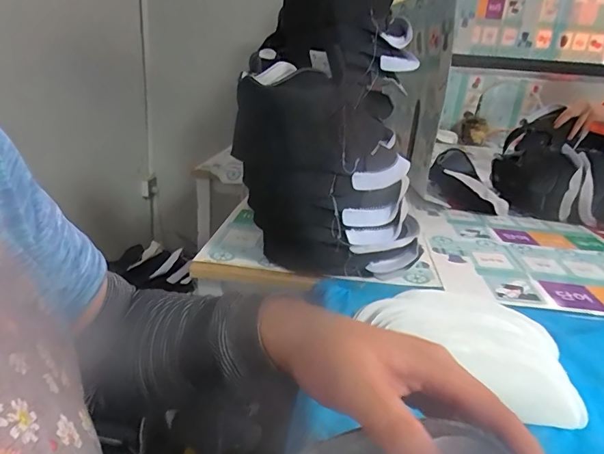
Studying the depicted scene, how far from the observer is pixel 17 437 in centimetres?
19.8

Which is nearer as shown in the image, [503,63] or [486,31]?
[486,31]

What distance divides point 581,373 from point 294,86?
1.655 feet

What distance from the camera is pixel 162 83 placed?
2296mm

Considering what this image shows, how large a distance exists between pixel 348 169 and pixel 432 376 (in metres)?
0.45

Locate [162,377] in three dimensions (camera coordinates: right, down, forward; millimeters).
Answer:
(-104, 113, 331)

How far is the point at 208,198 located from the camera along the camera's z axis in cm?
132.2

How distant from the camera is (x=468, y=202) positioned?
3.805 ft

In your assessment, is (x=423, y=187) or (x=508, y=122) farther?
(x=508, y=122)

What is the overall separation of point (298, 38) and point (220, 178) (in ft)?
1.98

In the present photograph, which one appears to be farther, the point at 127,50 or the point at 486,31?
the point at 127,50

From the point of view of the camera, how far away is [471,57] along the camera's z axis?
2.09 m

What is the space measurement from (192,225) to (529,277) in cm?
204.3

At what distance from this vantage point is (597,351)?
1.852 feet

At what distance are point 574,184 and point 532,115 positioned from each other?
1180 mm

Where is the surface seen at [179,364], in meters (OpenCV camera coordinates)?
(-0.090, 0.101, 0.324)

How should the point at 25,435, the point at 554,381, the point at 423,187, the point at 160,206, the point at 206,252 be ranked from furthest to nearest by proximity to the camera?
the point at 160,206, the point at 423,187, the point at 206,252, the point at 554,381, the point at 25,435

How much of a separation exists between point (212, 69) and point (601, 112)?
1.65 metres

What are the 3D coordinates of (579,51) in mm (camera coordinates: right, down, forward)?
(1499, -946, 2381)

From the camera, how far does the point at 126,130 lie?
242.4 cm

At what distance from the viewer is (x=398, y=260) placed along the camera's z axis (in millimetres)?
731

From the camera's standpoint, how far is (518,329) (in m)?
0.52

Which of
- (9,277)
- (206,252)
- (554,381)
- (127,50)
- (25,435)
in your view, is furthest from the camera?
(127,50)
